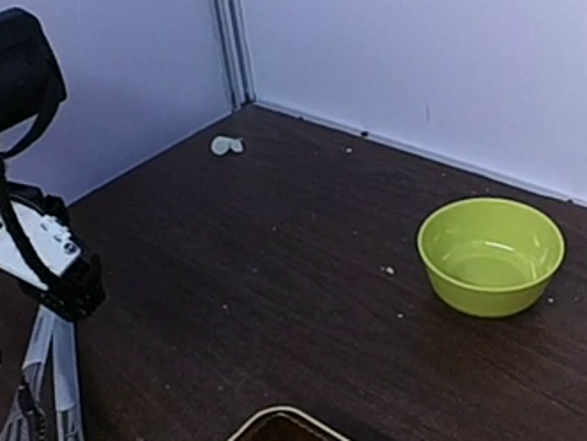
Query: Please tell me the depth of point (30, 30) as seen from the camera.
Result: 33 cm.
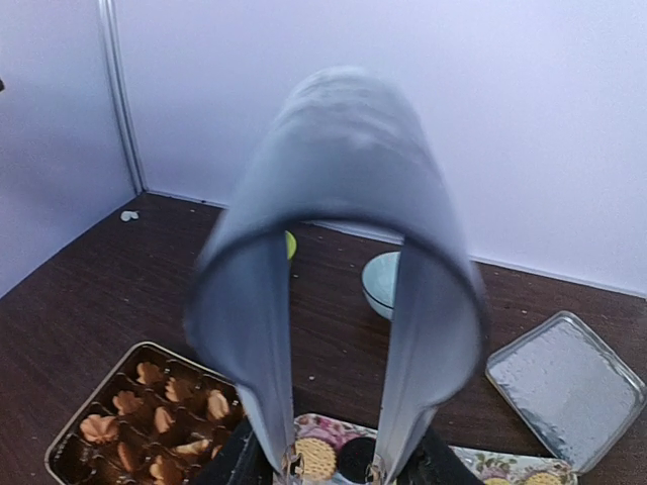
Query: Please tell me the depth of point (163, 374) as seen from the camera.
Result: 31 cm.
